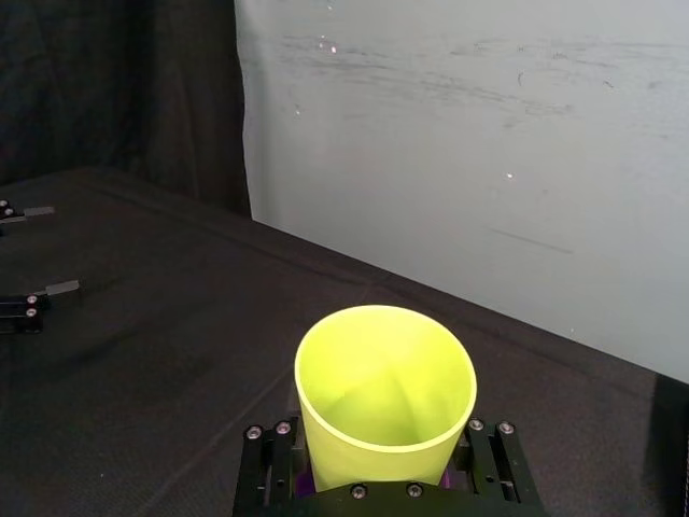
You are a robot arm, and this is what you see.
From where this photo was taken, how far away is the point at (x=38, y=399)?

around 0.308 metres

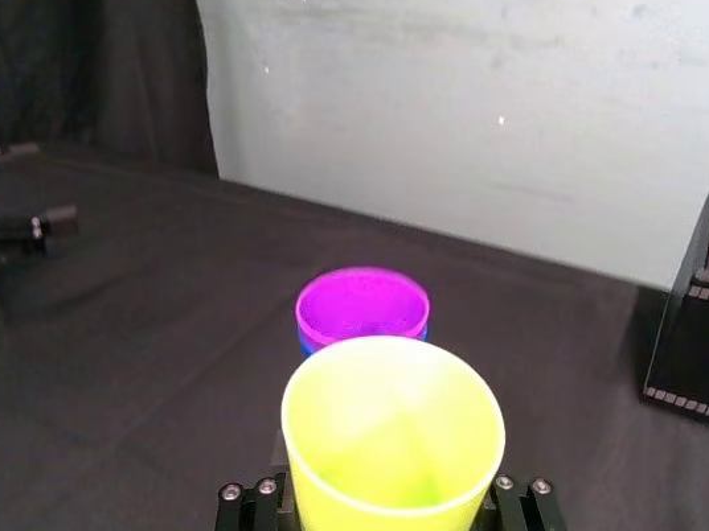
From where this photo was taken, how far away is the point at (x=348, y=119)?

around 0.827 metres

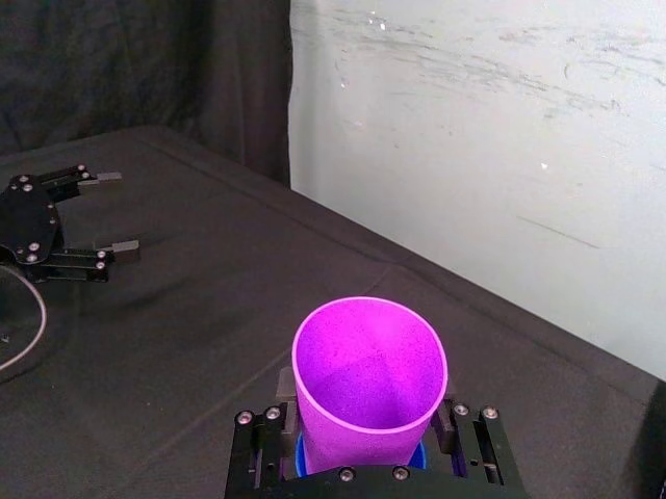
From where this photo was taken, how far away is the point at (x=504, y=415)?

around 0.310 metres

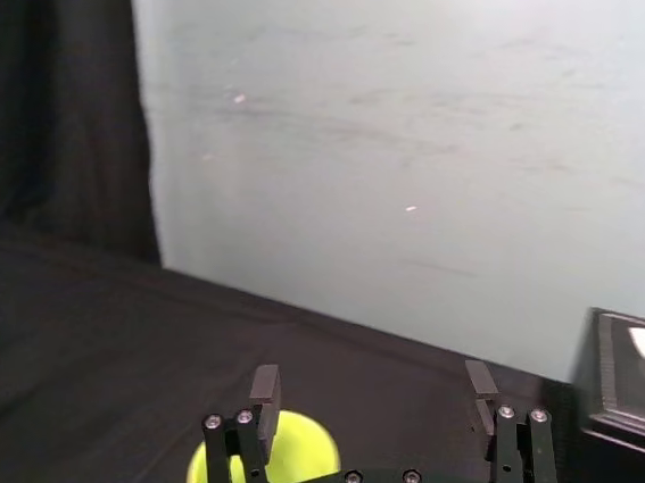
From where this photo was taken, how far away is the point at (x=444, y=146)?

around 0.623 metres

